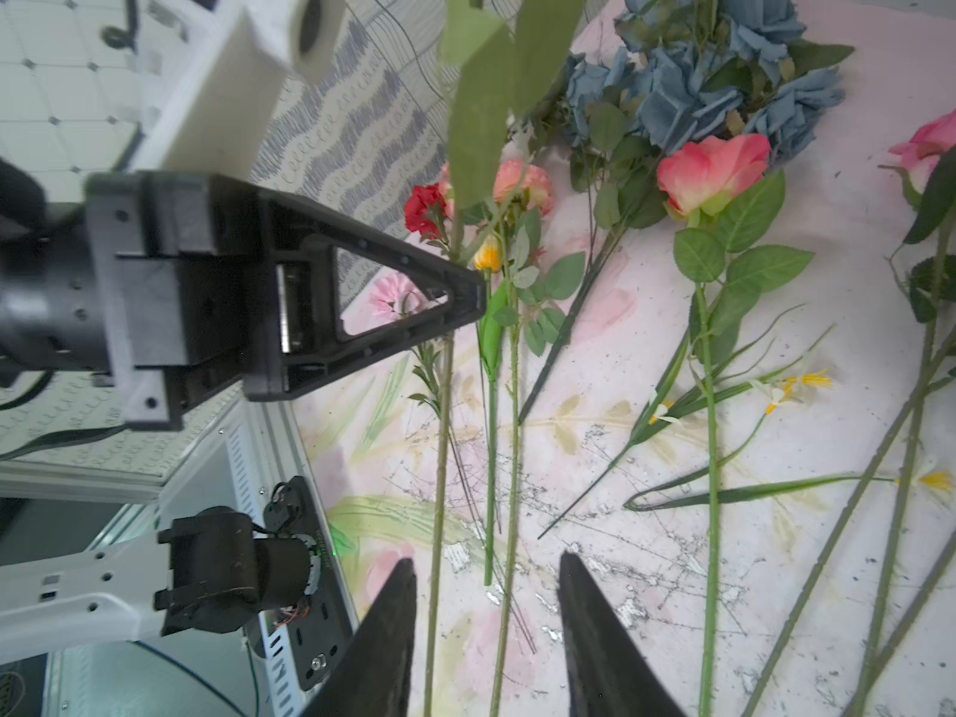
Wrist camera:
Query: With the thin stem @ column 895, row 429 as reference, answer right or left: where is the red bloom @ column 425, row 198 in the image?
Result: Left
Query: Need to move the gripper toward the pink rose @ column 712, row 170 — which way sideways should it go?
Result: Right
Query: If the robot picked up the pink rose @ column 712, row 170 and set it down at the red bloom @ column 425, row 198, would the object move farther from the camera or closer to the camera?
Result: Farther
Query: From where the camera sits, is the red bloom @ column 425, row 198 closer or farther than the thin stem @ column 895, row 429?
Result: Farther
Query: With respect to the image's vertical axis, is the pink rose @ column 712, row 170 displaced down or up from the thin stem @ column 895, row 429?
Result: Up
